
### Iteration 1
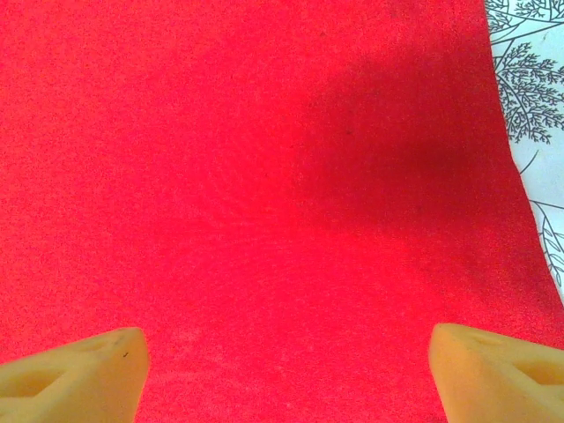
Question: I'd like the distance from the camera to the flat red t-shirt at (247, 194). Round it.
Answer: about 8in

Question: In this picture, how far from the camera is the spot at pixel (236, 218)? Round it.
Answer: about 8in

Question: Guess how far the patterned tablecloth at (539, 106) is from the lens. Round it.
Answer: about 6in

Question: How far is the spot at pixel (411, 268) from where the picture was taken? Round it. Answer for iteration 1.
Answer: about 6in


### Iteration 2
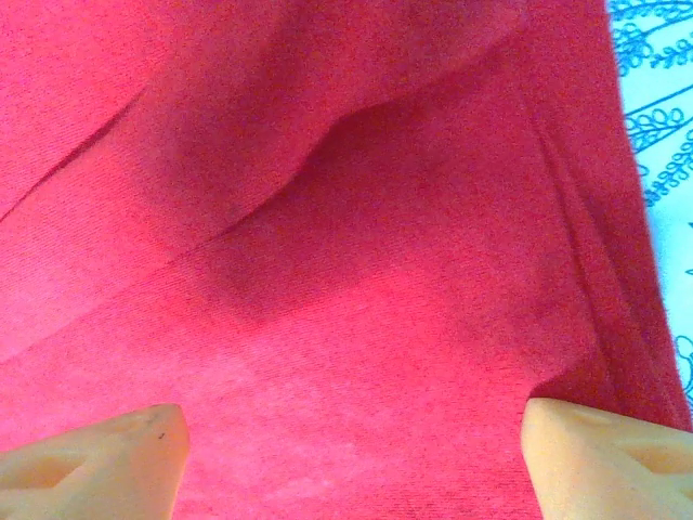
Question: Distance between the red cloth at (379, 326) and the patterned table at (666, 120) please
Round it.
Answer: about 3in

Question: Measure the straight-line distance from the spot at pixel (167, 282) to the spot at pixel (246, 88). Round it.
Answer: about 2in

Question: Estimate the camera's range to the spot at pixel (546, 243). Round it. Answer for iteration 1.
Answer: about 6in


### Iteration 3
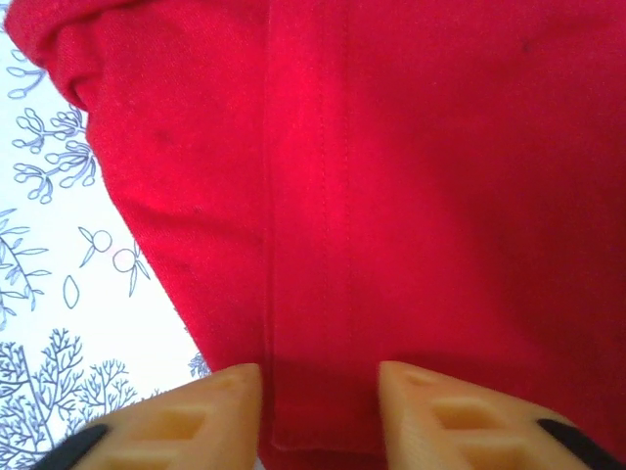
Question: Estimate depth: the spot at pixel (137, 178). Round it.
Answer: about 4in

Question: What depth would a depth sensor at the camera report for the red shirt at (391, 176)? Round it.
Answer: about 4in

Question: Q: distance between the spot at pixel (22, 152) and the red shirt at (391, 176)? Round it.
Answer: about 4in

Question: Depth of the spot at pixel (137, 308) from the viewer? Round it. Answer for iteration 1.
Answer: about 9in

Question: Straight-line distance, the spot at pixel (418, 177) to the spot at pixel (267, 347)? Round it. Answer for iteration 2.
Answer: about 2in

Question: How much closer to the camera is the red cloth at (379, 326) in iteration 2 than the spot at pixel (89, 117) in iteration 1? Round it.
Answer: 7in

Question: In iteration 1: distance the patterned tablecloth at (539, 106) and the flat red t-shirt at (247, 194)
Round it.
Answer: about 6in

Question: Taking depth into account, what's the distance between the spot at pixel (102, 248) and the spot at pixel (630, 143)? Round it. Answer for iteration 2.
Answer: about 5in

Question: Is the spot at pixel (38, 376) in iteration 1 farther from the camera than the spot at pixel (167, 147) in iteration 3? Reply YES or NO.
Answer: NO

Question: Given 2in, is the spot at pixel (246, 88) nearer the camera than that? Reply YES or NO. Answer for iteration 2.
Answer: NO

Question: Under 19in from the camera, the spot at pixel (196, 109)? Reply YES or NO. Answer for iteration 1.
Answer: YES

